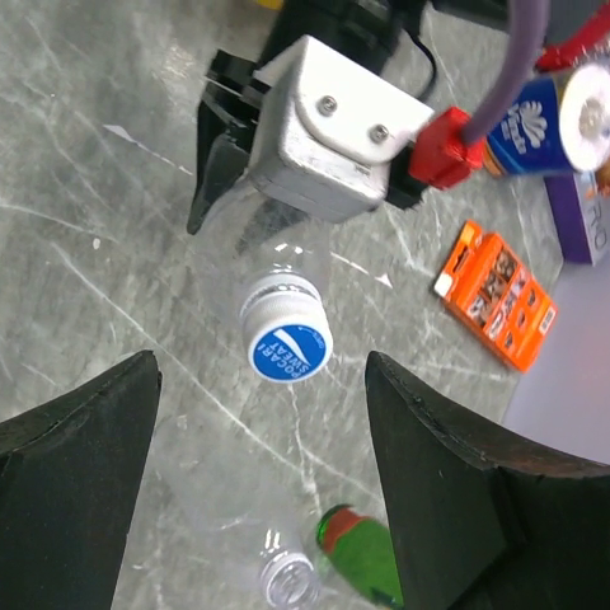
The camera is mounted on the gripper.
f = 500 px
<question>Distance of the bottle cap at (286,331) from the lens?</question>
<answer>I'd say 160 millimetres.</answer>
<question>Edge to edge, how wide is the bottle cap at (286,331)?</question>
<answer>29 millimetres</answer>
<question>how far is it the bottle cap at (286,331) to the green bottle at (357,543)</question>
<answer>The distance is about 417 millimetres.</answer>
